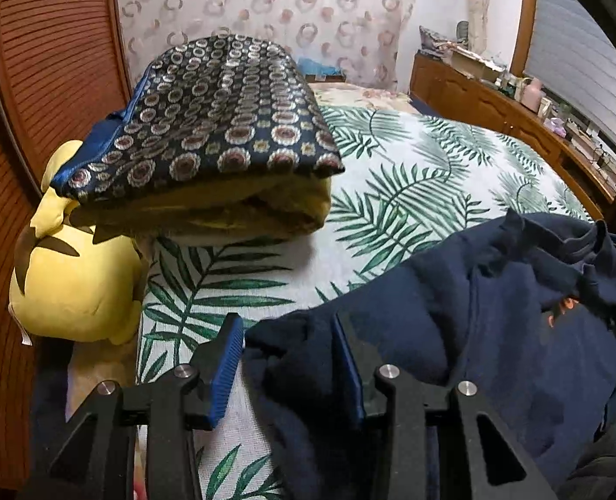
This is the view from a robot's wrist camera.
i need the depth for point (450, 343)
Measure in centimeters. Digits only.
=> 11.5
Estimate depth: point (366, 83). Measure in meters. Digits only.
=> 1.865
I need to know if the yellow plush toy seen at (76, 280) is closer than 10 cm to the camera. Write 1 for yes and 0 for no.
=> 0
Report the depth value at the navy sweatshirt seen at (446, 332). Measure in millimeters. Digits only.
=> 119
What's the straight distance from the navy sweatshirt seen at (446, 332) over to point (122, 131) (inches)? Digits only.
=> 9.9
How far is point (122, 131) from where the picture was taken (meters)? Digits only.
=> 0.154
